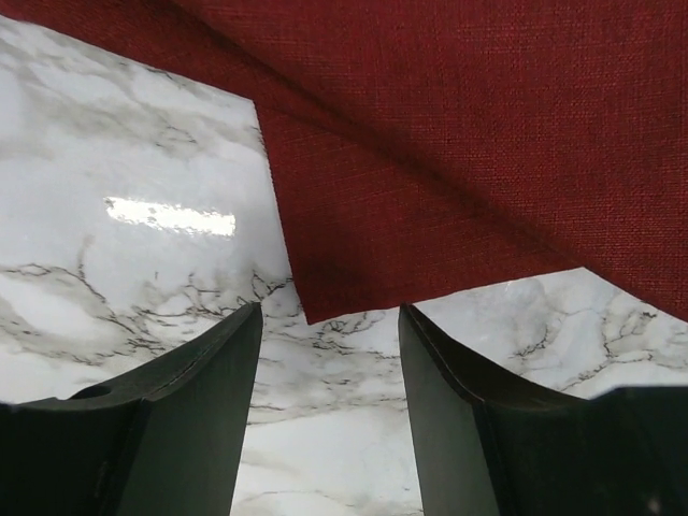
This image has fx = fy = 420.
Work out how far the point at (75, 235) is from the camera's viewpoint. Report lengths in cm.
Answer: The point at (75, 235) sits about 15.5 cm away.
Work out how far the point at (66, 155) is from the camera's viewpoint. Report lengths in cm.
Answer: The point at (66, 155) sits about 14.4 cm away.
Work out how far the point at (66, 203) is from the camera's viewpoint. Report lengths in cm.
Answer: The point at (66, 203) sits about 15.1 cm away.
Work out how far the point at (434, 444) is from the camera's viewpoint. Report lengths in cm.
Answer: The point at (434, 444) sits about 9.3 cm away.
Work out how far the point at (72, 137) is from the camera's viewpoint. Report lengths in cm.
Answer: The point at (72, 137) sits about 14.2 cm away.
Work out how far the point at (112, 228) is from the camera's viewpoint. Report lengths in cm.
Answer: The point at (112, 228) sits about 15.5 cm away.
